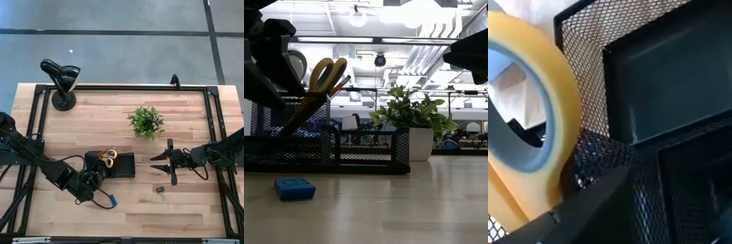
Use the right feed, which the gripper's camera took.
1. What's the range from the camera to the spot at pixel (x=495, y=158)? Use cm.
The camera is 11.1 cm from the spot at pixel (x=495, y=158).
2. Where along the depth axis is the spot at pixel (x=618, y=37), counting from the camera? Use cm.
It's about 25.3 cm away.
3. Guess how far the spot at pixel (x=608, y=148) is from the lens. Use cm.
It's 14.8 cm away.
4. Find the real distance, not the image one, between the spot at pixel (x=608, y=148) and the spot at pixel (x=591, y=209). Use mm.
Roughly 72 mm in a straight line.
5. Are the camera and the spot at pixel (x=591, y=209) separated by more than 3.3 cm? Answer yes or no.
yes
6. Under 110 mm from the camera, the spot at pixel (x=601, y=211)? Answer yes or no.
yes
